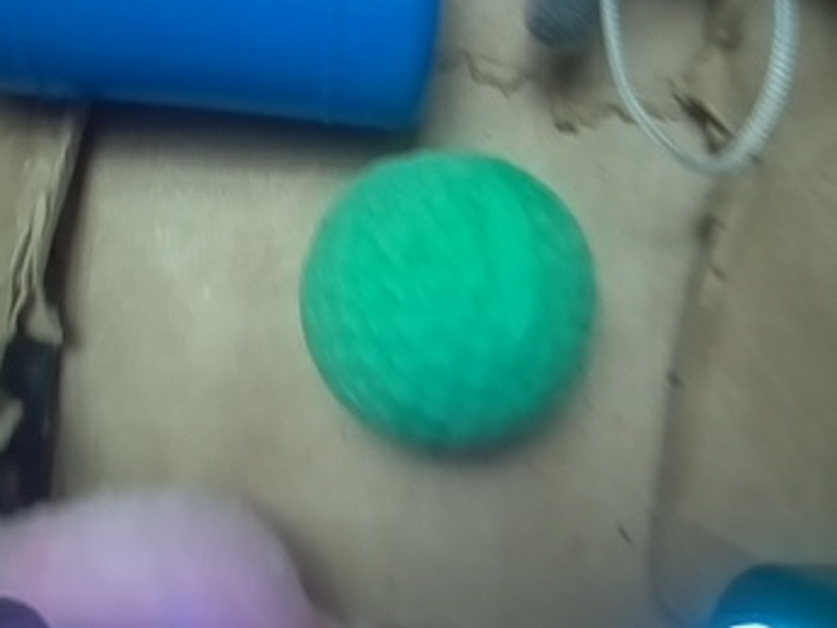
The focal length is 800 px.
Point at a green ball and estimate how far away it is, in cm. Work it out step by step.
Location: (447, 297)
Endpoints: (299, 301), (595, 301)
Apparent size = 595 - 299 = 296 px
Actual size ≈ 4.1 cm
Distance from the camera = focal length × actual size / apparent size = 800 × 4.1 / 296 = 11.1 cm
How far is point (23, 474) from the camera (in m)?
0.131
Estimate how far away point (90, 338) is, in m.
0.135
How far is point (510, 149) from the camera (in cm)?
13.5
